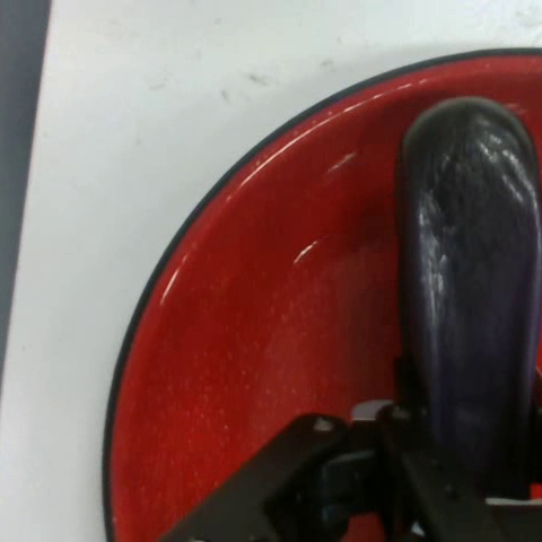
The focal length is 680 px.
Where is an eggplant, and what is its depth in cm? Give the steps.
Pixel: (472, 283)
Opposite edges: (468, 97), (477, 480)
Apparent size = √((477 - 468)² + (480 - 97)²) = 383 px
Real size ≈ 9.0 cm
Distance from the camera = focal length · real size / apparent size = 680 · 9.0 / 383 = 16.0 cm
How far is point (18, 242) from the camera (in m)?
0.268
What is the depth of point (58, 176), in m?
0.257
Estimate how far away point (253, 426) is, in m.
0.236
